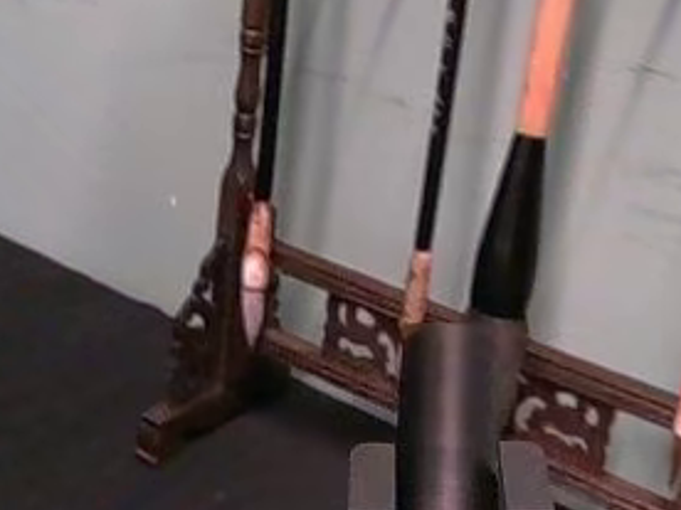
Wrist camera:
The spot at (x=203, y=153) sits 56.8 cm from the camera.
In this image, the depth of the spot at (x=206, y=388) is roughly 49.8 cm.
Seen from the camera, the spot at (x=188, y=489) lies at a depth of 46.8 cm.
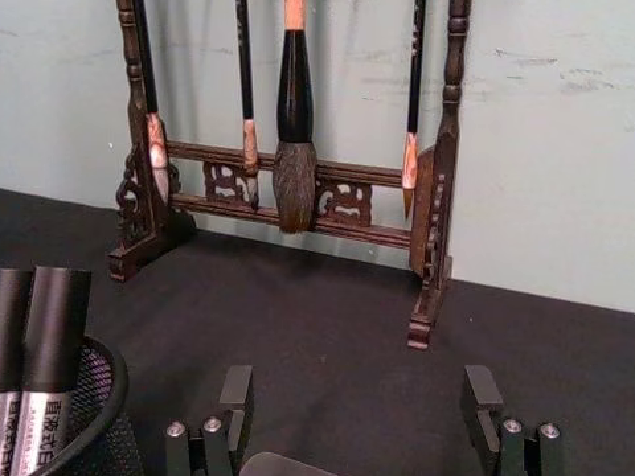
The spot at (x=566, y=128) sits 34.6 cm from the camera.
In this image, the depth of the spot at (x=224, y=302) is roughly 40.6 cm.
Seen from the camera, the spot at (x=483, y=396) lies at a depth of 14.9 cm.
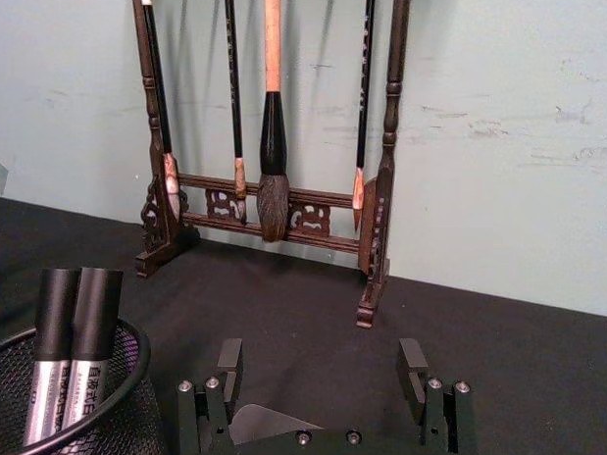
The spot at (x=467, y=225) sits 37.7 cm from the camera.
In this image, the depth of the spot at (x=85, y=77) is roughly 50.8 cm.
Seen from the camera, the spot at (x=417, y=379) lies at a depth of 14.3 cm.
